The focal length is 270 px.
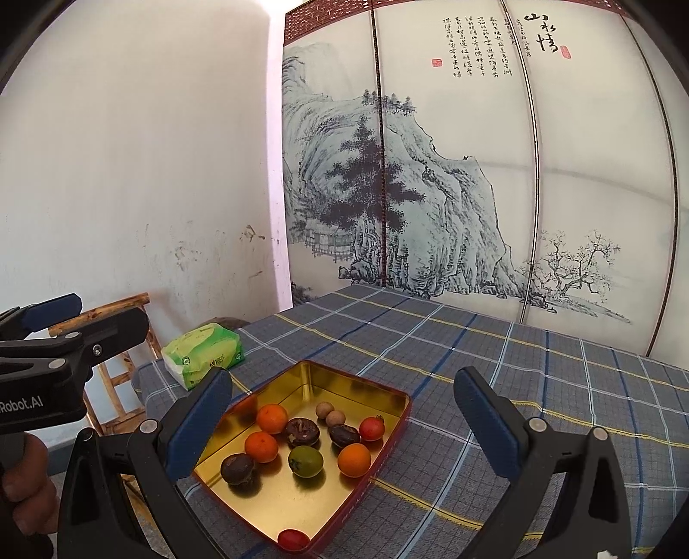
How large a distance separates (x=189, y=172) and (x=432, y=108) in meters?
0.893

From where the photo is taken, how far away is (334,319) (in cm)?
63.1

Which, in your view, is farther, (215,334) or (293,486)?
(215,334)

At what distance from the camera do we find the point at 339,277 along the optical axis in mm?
1044

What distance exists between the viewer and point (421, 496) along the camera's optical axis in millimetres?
207

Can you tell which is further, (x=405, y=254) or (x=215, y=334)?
(x=405, y=254)

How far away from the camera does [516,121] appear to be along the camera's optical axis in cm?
51.0

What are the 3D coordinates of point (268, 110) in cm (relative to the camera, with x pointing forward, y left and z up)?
(98.1, 34.2, 84.0)

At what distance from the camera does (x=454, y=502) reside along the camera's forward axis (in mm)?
193

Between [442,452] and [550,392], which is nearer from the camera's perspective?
[442,452]

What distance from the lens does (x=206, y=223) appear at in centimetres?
94.2

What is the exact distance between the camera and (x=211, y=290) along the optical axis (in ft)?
3.352

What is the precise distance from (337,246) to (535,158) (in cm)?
76.0

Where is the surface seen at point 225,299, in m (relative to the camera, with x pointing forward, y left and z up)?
(1.081, 0.514, -0.032)

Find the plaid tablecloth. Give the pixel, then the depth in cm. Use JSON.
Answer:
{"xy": [538, 374], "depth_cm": 37.2}

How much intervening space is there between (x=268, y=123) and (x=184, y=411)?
127.7 cm

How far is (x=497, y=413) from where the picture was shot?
0.233 feet

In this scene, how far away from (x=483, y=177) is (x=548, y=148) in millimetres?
232
